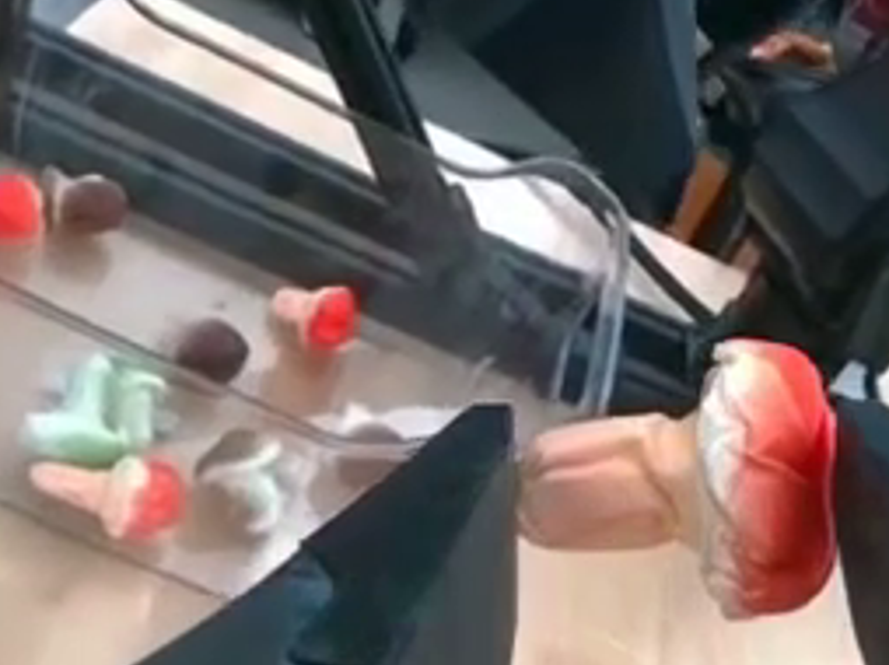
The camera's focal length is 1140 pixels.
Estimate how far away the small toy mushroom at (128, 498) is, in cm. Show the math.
True span: about 3.6 cm
Opposite edges: (54, 498), (183, 498)
Span in the image = 183 - 54 = 129 px
Depth = focal length * true span / span in the image = 1140 * 3.6 / 129 = 31.8 cm
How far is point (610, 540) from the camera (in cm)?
11.6
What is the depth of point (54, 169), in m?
0.438
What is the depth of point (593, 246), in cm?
45.3
